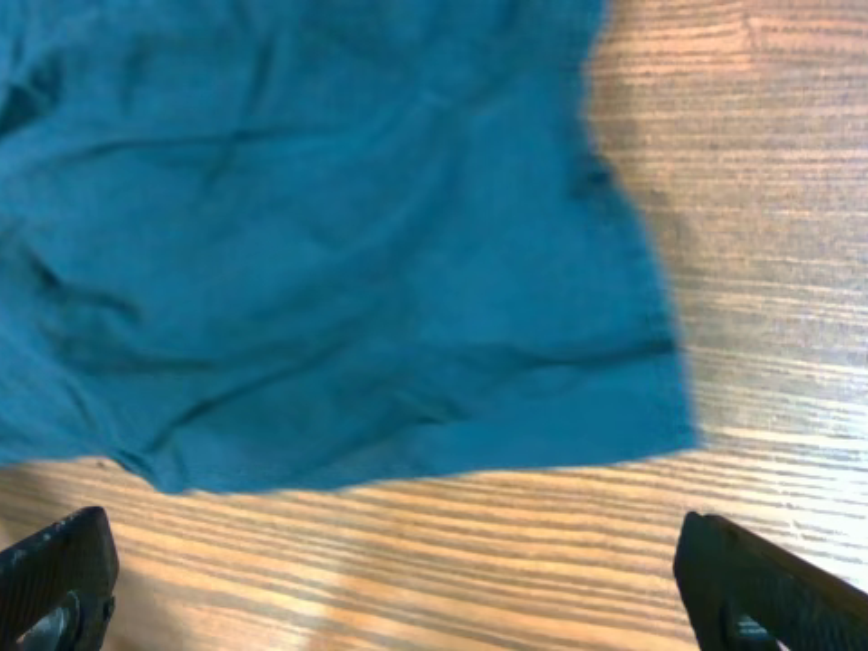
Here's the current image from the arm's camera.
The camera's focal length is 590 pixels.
Fingertips: closer than 41 centimetres to the cloth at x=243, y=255?
(1) Yes
(2) No
1

